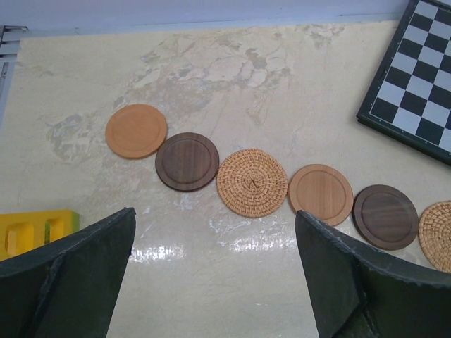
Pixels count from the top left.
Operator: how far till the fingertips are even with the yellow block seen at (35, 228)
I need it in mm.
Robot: around 56 mm
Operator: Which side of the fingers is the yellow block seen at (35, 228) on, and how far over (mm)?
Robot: left 181 mm
